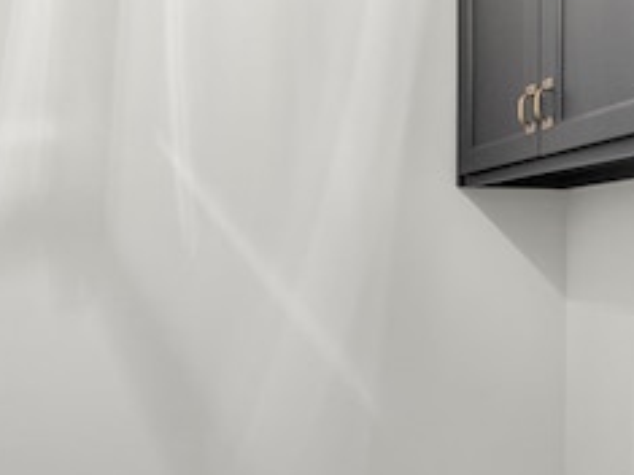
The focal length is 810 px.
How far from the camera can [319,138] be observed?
6.80 feet

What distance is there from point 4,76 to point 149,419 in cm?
91

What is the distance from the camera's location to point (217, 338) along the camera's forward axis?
1.99m

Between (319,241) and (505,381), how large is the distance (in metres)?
0.62

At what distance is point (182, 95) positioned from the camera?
198cm

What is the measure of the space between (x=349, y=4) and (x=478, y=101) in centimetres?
41

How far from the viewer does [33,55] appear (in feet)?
6.16

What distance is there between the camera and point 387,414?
6.90ft

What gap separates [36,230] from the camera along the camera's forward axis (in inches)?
73.9

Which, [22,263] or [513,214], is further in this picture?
[513,214]

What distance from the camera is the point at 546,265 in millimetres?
2231

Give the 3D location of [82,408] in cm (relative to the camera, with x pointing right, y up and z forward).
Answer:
(-58, -42, 190)

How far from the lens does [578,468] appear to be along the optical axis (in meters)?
2.17

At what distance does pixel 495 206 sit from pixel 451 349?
1.28 feet

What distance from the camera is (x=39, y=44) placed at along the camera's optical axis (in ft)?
6.17

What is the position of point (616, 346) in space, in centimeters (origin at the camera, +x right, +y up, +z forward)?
(70, -26, 205)

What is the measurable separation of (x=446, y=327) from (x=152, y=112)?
3.07ft

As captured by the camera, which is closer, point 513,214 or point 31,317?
point 31,317

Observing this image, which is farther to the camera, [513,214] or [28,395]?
[513,214]

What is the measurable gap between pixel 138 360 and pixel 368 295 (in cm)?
61

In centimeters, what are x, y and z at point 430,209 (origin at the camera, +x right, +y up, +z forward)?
(28, 7, 215)
